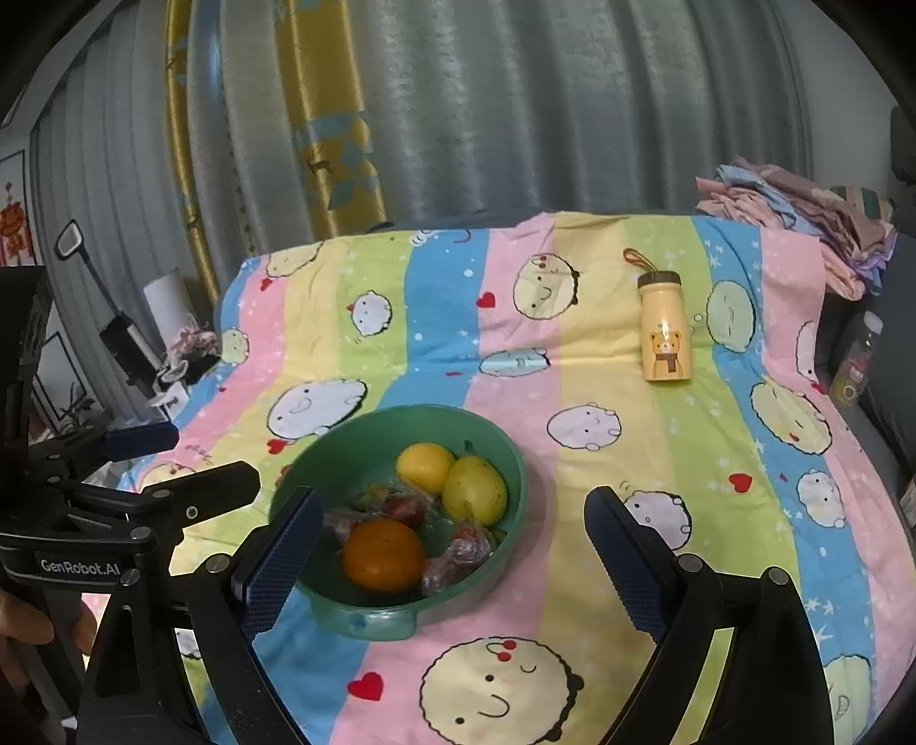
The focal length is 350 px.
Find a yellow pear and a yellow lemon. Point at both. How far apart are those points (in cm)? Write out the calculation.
Yellow pear: pixel (475, 487), depth ≈ 27.7 cm
Yellow lemon: pixel (424, 464), depth ≈ 31.8 cm
Gap across the image ≈ 4.6 cm
Depth gap = 31.8 − 27.7 = 4.1 cm
Straight-line distance = √(gap across the image² + depth gap²) = √(4.6² + 4.1²) = 6.2 cm
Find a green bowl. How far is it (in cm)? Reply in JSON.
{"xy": [358, 454], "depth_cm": 34.4}
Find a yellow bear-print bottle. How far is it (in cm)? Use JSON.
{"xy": [666, 355], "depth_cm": 37.8}
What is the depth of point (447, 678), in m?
0.187
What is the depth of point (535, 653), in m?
0.194
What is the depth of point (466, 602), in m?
0.210
